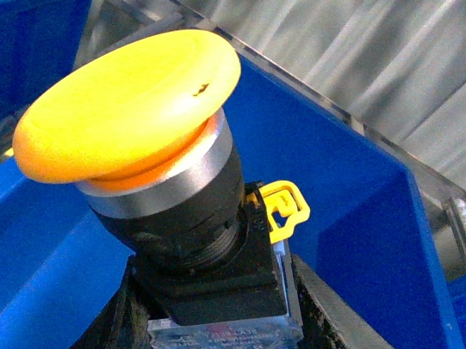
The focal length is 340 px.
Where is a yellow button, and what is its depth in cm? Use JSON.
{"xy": [129, 110], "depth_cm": 5.7}
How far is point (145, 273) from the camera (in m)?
0.078
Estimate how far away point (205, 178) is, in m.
0.063
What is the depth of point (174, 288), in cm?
7.3
